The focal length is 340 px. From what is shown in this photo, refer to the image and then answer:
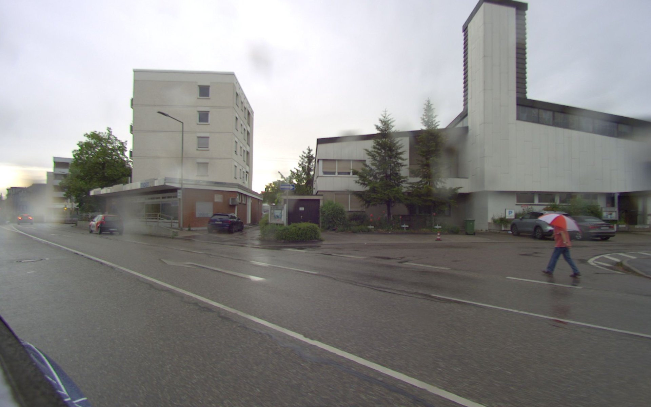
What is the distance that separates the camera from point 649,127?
86.6 feet

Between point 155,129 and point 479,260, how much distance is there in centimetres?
3574

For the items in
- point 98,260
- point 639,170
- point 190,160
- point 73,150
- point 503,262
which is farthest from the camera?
point 73,150

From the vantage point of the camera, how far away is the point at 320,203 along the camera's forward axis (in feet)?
84.7

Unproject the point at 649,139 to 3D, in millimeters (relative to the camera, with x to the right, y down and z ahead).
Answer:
(25717, -4801, 26465)

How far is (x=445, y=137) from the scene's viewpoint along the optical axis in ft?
78.0

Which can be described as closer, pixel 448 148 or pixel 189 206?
pixel 189 206

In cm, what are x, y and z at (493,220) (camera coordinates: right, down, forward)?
(1326, 133, 2588)

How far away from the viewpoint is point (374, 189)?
78.1 feet

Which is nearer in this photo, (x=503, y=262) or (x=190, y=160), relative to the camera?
(x=503, y=262)

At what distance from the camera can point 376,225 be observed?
78.5ft

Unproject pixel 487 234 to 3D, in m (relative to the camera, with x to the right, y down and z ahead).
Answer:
(11.38, 2.15, 23.00)

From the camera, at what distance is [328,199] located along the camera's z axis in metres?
27.4

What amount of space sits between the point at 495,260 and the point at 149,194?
29.5m

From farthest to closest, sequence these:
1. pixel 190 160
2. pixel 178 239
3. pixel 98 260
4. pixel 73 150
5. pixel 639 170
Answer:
pixel 73 150 > pixel 190 160 > pixel 639 170 > pixel 178 239 > pixel 98 260

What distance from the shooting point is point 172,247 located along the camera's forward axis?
49.0 ft

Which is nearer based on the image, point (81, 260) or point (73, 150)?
point (81, 260)

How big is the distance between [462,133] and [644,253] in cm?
1724

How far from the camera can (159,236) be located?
24.0 m

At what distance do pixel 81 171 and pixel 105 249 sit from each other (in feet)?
142

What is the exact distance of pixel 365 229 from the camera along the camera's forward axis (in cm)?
2333

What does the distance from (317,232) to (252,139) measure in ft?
118

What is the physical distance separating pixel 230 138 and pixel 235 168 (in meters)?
3.92
